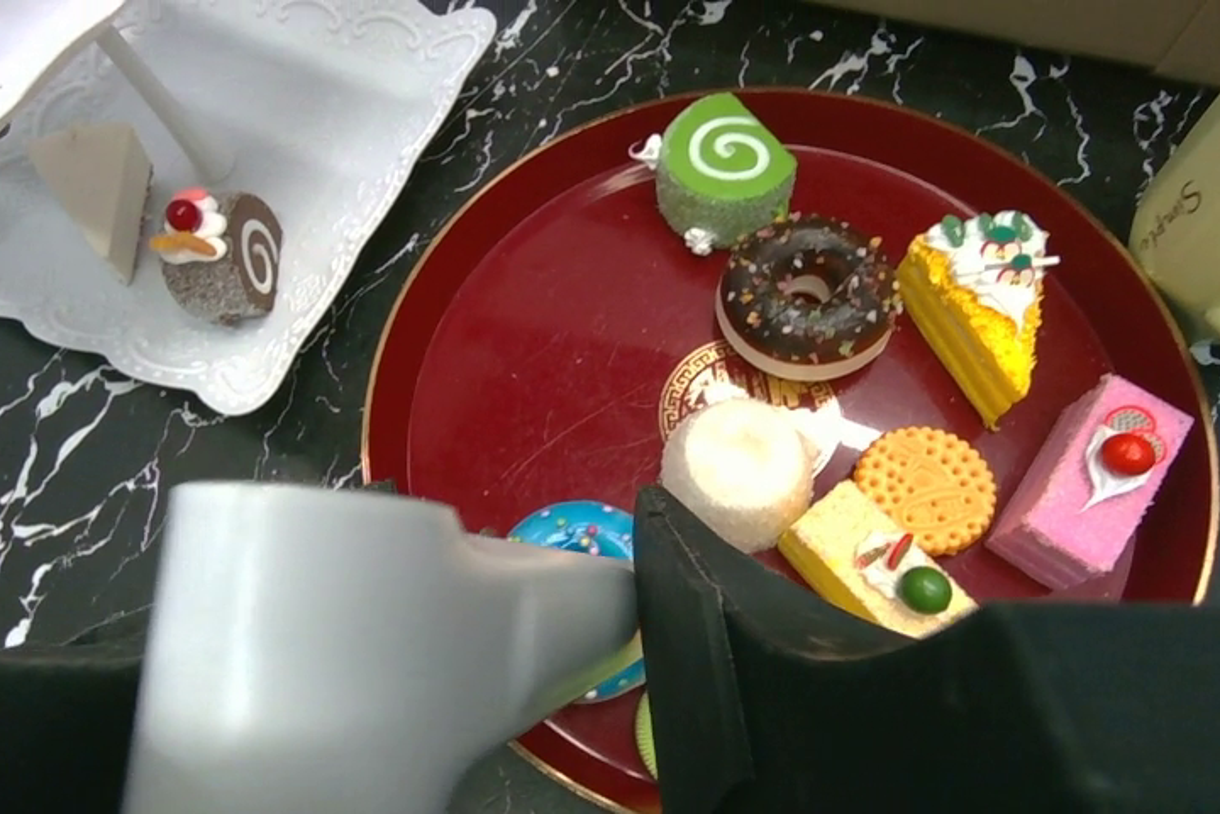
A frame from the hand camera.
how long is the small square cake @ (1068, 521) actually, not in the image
Around 7.1 cm
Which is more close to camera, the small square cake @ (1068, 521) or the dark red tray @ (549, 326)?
The small square cake
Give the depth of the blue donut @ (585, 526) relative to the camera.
Around 25.1 cm
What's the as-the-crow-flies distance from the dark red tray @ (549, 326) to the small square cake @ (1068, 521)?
Around 20.1 cm
